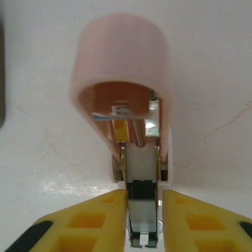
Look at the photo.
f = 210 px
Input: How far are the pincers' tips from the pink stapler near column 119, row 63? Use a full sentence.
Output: The pink stapler near column 119, row 63 sits 70mm from the gripper's fingertips.
